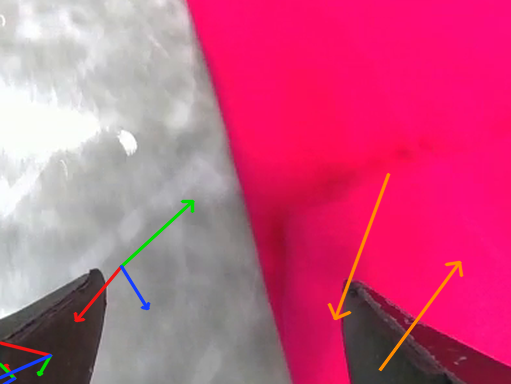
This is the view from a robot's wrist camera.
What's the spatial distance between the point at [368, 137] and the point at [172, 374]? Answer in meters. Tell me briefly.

About 0.15 m apart.

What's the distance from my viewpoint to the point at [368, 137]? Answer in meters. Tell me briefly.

Close to 0.26 m.

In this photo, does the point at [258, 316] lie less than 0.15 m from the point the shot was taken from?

Nope.

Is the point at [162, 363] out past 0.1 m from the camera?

Yep.

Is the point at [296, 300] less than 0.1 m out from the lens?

Nope.

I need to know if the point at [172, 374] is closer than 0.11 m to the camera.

Nope.

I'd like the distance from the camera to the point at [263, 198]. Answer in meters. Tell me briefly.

Close to 0.25 m.

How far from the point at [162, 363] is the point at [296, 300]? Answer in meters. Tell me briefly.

Around 0.07 m.

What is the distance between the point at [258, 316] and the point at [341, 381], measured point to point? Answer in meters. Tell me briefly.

About 0.06 m apart.

